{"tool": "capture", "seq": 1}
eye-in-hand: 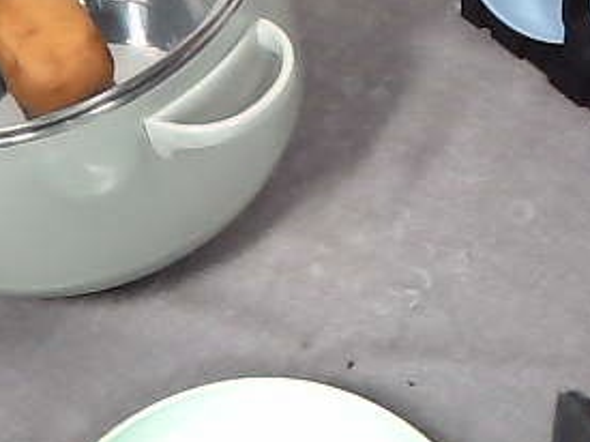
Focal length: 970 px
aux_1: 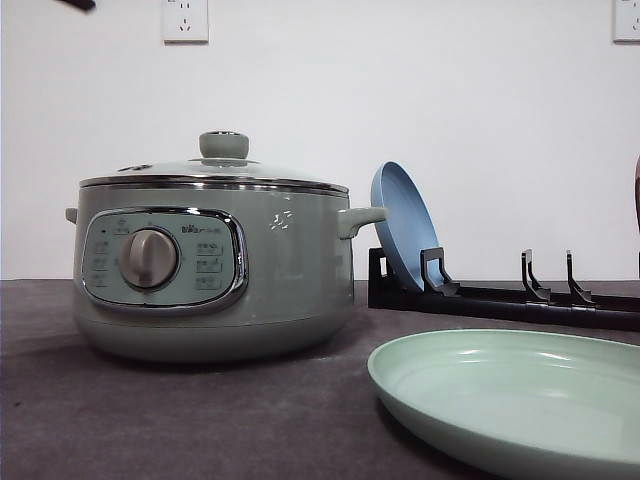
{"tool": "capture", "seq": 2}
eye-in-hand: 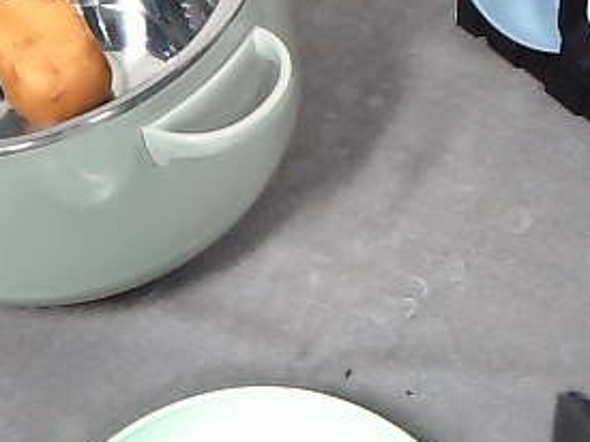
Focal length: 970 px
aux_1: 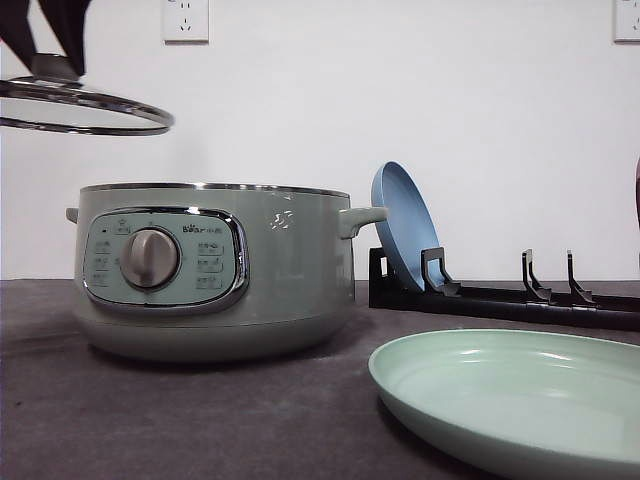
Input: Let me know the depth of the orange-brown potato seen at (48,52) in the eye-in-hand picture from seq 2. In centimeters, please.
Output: About 46.2cm.
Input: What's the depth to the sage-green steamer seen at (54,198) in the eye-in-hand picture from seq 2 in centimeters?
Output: It's about 39.8cm away.
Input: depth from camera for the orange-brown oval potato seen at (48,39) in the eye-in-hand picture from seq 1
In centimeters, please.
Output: The camera is 46.3cm from the orange-brown oval potato seen at (48,39) in the eye-in-hand picture from seq 1.
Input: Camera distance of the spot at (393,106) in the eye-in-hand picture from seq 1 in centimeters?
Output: Maybe 53.7cm.
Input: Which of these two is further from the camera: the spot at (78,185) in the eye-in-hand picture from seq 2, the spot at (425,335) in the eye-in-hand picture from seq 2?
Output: The spot at (425,335) in the eye-in-hand picture from seq 2 is further.
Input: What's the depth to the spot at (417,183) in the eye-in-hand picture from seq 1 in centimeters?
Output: It's about 50.6cm away.
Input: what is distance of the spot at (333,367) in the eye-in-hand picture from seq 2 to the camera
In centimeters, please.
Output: Looks like 45.4cm.
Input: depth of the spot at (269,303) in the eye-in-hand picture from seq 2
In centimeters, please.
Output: It's roughly 47.8cm from the lens.
